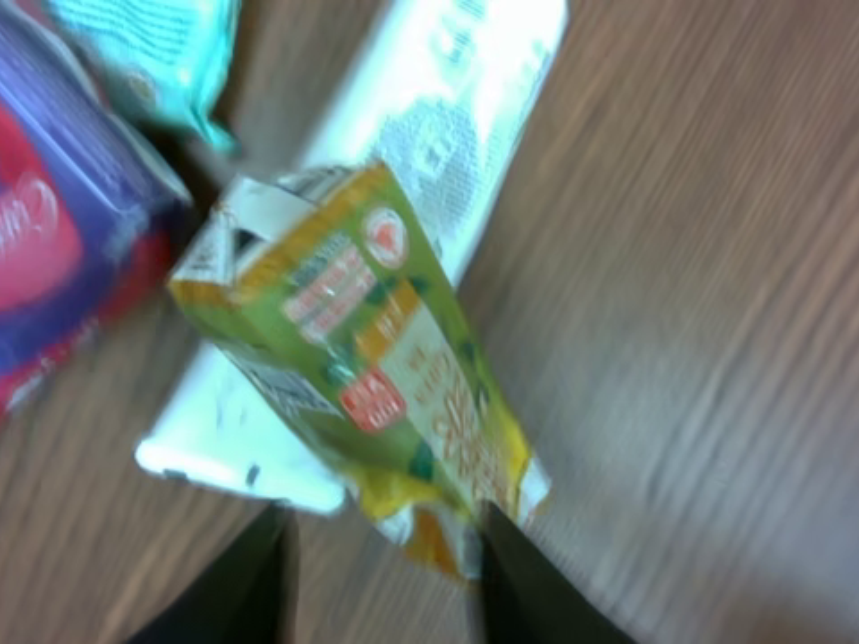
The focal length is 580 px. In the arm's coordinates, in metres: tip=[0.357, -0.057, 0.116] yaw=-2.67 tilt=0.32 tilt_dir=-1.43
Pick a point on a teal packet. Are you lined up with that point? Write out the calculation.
Teal packet: pixel (156, 43)
Spot straight below the gripper: (359, 436)
Error right in the image ≈ -0.056 m
Error up in the image ≈ 0.105 m
Image right, in the arm's axes = (cos(yaw), sin(yaw)) = (cos(-2.67), sin(-2.67)) = (-0.891, -0.454)
Image up, in the arm's axes = (-sin(yaw), cos(yaw)) = (0.454, -0.891)
Move = error right * image right + error up * image up = -0.056 * (-0.891, -0.454) + 0.105 * (0.454, -0.891) = (0.098, -0.068) m
Goal = tip + move = (0.357, -0.057) + (0.098, -0.068) = (0.455, -0.125) m
Length of the move = sqrt(0.098^2 + (-0.068)^2) = 0.119 m
Lined up (within 0.02 m)? 0.119 >= 0.02, so no
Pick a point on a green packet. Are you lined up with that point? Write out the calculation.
Green packet: pixel (310, 287)
Spot straight below the gripper: (359, 436)
Error right in the image ≈ -0.011 m
Error up in the image ≈ 0.037 m
Image right, in the arm's axes = (cos(yaw), sin(yaw)) = (cos(-2.67), sin(-2.67)) = (-0.891, -0.454)
Image up, in the arm's axes = (-sin(yaw), cos(yaw)) = (0.454, -0.891)
Move = error right * image right + error up * image up = -0.011 * (-0.891, -0.454) + 0.037 * (0.454, -0.891) = (0.027, -0.028) m
Goal = tip + move = (0.357, -0.057) + (0.027, -0.028) = (0.384, -0.085) m
Length of the move = sqrt(0.027^2 + (-0.028)^2) = 0.039 m
Lined up (within 0.02 m)? 0.039 >= 0.02, so no
